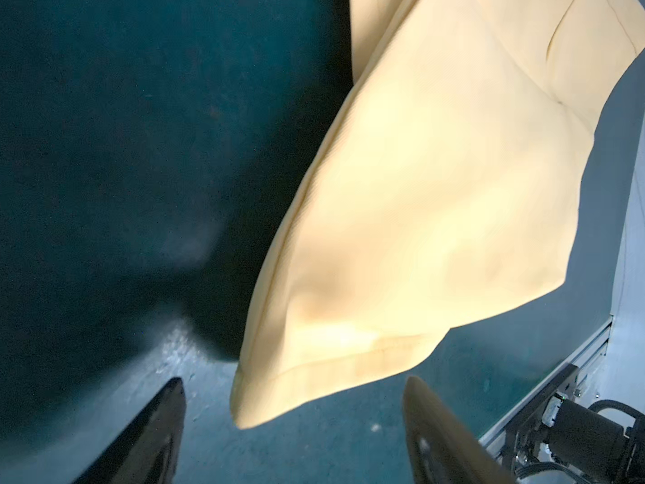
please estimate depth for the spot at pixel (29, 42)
Looks like 7.1 cm.

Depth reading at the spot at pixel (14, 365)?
Looks like 8.1 cm.

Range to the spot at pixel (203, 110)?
Looks like 10.1 cm.

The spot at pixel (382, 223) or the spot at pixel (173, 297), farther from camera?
It's the spot at pixel (382, 223).

